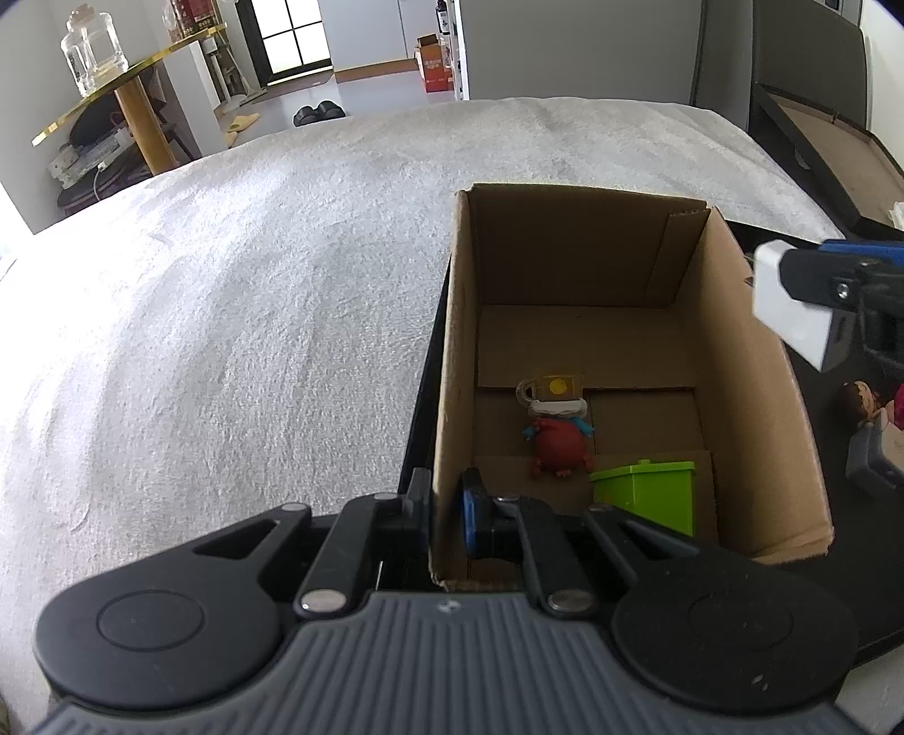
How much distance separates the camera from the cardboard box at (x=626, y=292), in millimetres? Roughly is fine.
226
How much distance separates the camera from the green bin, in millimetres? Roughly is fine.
136
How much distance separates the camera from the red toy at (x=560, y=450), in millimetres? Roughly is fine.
176
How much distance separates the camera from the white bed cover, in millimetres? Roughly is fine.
272
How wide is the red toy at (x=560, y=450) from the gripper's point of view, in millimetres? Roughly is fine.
23
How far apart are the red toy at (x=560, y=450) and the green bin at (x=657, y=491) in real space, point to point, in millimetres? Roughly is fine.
50
